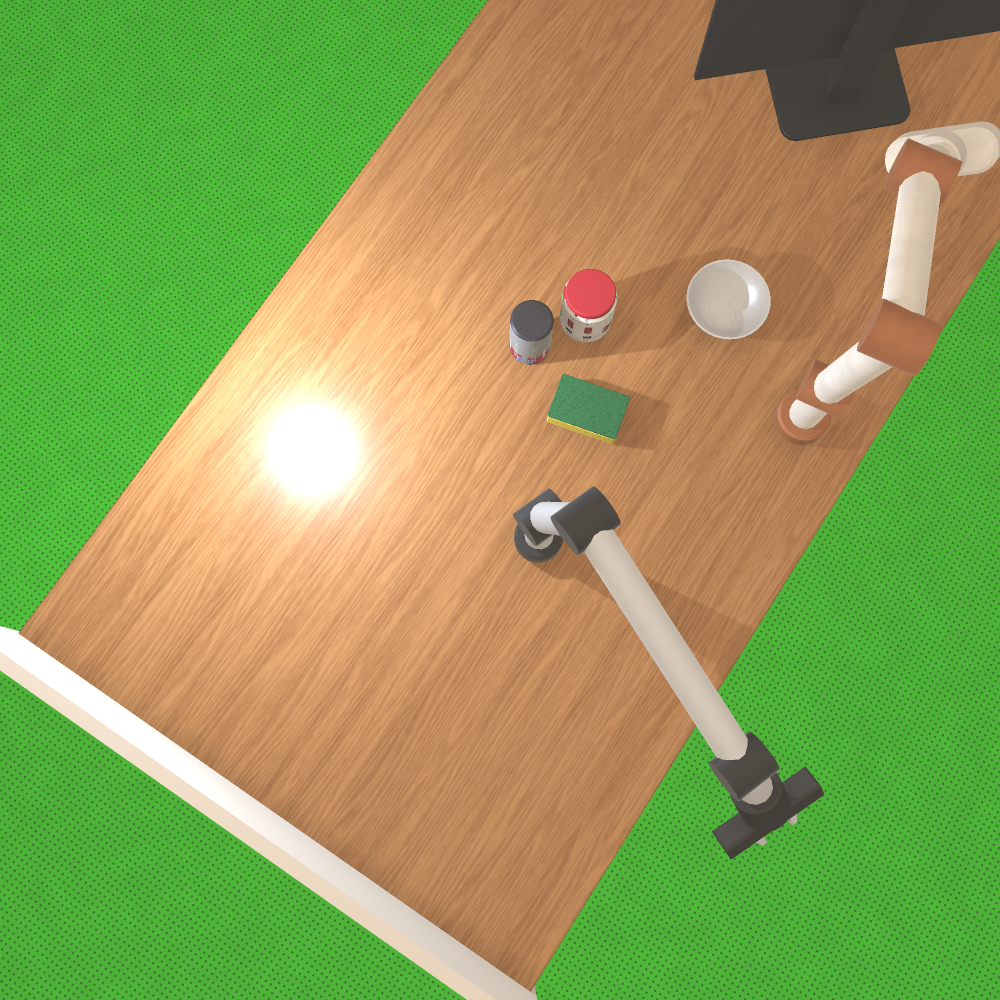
Please estimate how far the bowl at [728, 299] lies from the sponge at [588, 409]. No need to be exact. Use a full sentence.
From the bowl at [728, 299] to the sponge at [588, 409] it is 0.3 metres.

How far away does the sponge at [588, 409] sit from the point where this was shot? No need to be exact. Use a full sentence.
Along the camera's viewing axis, the sponge at [588, 409] is 2.0 metres out.

I'm trying to figure out if the bowl at [728, 299] or pixel [102, 852] is closer to the camera. Which? Use a full sentence.
Between the bowl at [728, 299] and pixel [102, 852], the one more in the foreground is the bowl at [728, 299].

